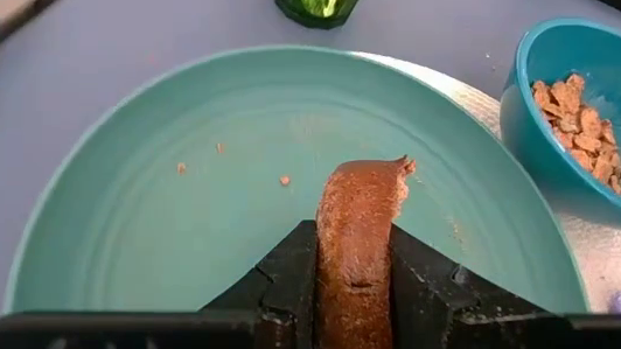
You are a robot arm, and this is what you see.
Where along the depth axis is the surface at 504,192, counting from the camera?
21.2 cm
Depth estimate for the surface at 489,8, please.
34.3 cm
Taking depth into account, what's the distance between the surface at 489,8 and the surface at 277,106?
25.2 cm
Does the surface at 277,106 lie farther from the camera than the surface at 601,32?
nope
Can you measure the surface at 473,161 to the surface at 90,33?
24.2 cm
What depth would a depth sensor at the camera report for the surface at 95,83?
21.1 cm
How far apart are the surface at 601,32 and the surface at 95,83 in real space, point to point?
32.1 cm
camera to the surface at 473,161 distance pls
21.8 cm
